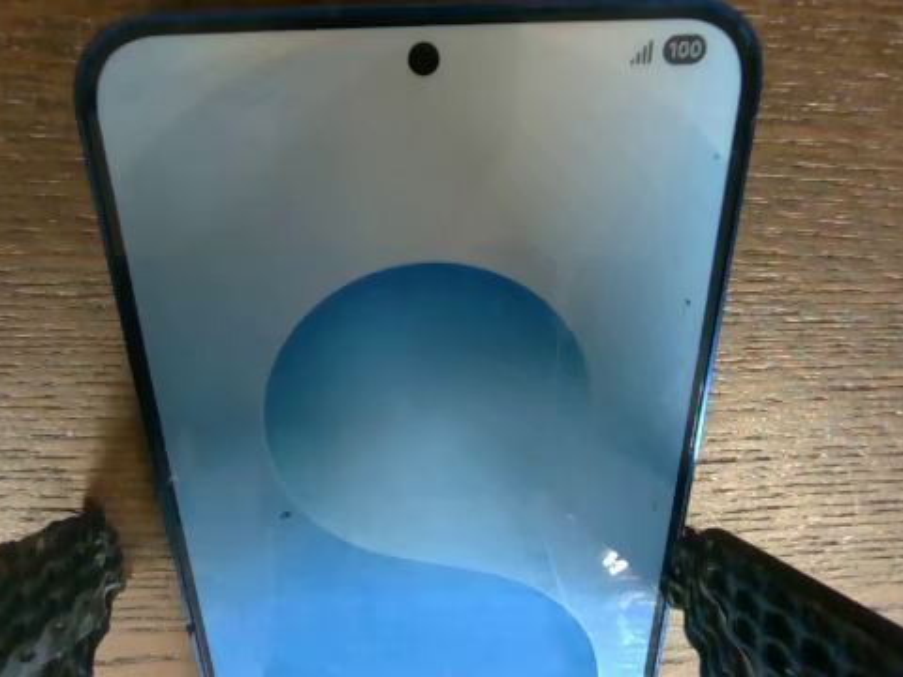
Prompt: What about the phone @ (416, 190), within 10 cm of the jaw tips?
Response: Yes.

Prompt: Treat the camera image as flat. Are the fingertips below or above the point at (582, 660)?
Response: Above.

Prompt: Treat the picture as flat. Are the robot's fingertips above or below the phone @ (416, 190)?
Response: Below.

